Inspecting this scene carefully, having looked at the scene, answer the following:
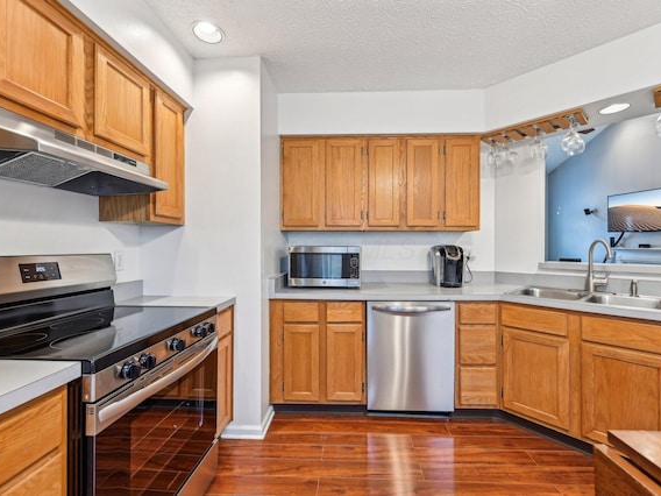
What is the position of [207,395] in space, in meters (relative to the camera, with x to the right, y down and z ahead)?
(-0.61, 0.74, 1.80)

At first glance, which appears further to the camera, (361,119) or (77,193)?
(361,119)

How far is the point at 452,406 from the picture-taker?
8.34 ft

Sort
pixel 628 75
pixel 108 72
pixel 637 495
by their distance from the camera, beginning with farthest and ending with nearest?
1. pixel 628 75
2. pixel 108 72
3. pixel 637 495

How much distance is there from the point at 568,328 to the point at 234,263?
2.14m

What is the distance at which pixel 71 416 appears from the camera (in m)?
1.00

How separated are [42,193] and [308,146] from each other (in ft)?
6.02

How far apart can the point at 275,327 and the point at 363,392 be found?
2.65 ft

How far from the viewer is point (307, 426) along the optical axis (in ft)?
8.12

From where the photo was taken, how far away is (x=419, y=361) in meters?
2.55

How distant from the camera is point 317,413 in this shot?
2655 mm

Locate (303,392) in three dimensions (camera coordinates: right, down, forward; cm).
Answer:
(-20, 106, 261)

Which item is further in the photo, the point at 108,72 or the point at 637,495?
the point at 108,72

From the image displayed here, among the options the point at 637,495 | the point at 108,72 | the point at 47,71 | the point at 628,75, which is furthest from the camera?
the point at 628,75

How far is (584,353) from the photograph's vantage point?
2066mm

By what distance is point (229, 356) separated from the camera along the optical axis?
229 cm

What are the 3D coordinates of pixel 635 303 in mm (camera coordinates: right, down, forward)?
(1992, 360, 2252)

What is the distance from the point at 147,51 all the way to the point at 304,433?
2448 mm

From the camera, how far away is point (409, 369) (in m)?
2.56

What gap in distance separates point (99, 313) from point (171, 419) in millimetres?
684

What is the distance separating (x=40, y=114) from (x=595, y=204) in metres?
3.86

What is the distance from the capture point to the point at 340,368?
2.60 metres
